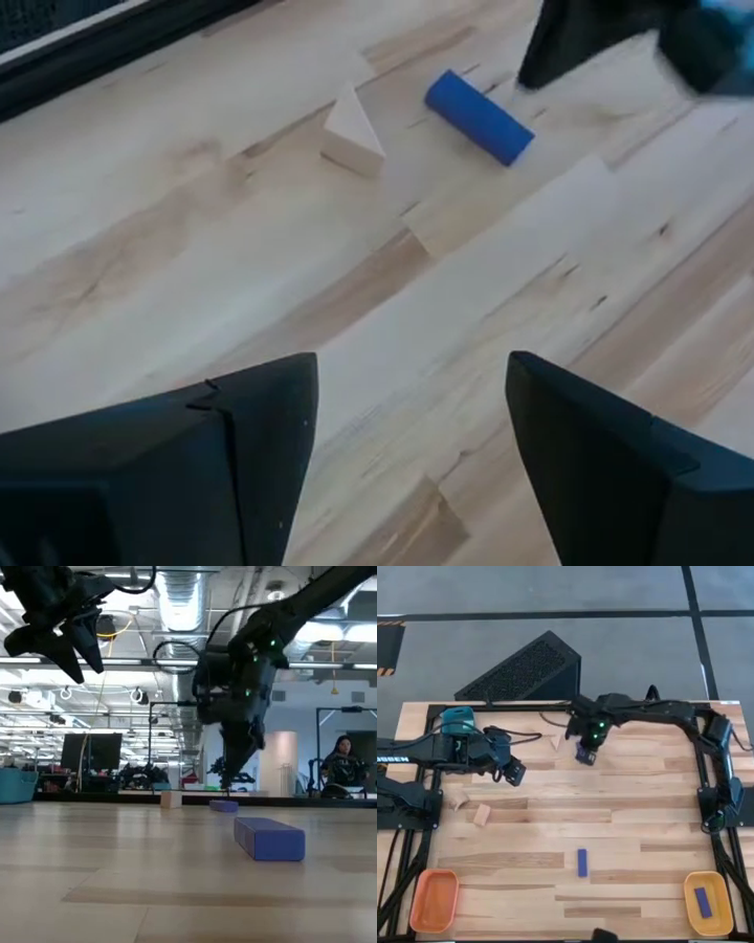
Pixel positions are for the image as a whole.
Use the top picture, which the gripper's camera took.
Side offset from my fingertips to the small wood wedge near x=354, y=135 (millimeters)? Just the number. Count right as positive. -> -18
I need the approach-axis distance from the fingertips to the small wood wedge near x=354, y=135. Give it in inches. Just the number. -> 9
